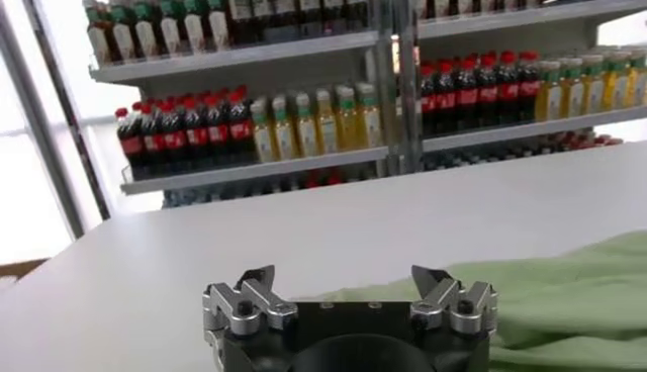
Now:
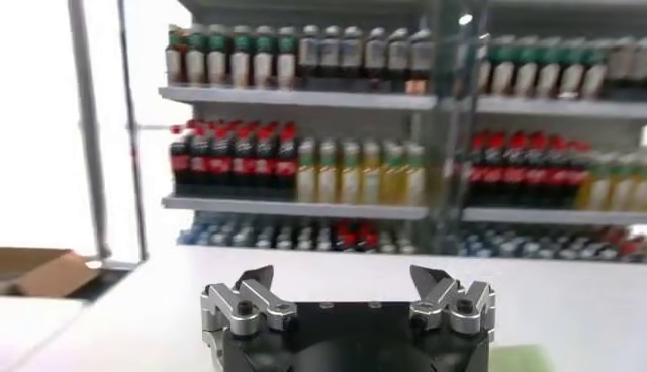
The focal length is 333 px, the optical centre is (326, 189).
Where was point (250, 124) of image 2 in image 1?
[198, 95]
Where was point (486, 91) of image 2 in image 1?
[427, 16]
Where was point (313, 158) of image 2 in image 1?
[267, 115]
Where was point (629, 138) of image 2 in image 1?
[584, 41]
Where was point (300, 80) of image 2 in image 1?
[237, 37]
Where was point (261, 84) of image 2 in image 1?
[197, 48]
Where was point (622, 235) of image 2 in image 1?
[584, 139]
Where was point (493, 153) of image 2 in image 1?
[443, 78]
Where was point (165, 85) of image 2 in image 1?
[96, 68]
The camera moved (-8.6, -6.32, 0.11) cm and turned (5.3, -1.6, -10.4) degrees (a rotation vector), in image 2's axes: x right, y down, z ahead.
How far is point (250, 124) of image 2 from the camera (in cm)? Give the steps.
Match in image 1: (198, 95)
Lens distortion: small
Without the rotation = (198, 95) rotated by (-5.3, 1.6, 10.4) degrees = (227, 108)
Disparity in x = 227 - 250 = -23 px
Pixels from centre = 227 - 326 = -99 px
Depth = (focal length * move right - pixels from centre * move ahead) / disparity = (333 * (-8.6) - (-99) * 0.11) / (-23) = (-2863.8 - (-10.89)) / (-23) = -2852.91 / (-23) = 124.0 cm
